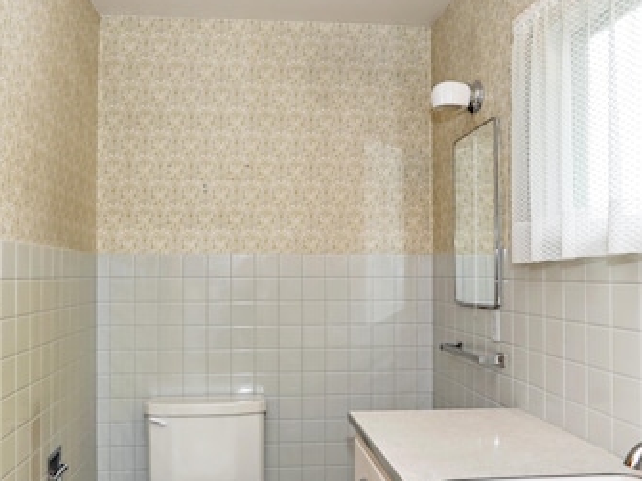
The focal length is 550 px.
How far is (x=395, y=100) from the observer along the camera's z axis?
2746 mm

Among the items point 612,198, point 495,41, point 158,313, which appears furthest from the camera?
point 158,313

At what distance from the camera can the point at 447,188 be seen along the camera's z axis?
2.51 m

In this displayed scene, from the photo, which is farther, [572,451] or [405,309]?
[405,309]

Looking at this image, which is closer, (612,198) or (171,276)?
(612,198)

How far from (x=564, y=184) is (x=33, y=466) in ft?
5.89

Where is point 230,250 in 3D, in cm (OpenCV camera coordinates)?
(-42, 5, 256)

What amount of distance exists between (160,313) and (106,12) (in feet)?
4.54

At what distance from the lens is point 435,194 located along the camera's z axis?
2.69 metres

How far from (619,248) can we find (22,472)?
1.75 meters

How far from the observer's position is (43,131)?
185 centimetres

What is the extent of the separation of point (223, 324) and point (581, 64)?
1735 mm

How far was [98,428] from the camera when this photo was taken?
2.41 metres

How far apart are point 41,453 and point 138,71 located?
1693 mm

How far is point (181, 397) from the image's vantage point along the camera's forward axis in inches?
95.4

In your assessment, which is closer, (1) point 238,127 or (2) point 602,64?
(2) point 602,64

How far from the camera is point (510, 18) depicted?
77.1 inches

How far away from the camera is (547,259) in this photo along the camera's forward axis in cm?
158

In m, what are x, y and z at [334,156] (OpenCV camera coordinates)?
(0.06, -0.39, 2.66)

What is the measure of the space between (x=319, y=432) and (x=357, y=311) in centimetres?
60

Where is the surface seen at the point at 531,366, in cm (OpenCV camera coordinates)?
(66, 40, 175)

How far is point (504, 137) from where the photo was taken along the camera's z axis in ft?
6.45

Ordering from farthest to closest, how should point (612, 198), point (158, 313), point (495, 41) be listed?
point (158, 313) > point (495, 41) > point (612, 198)
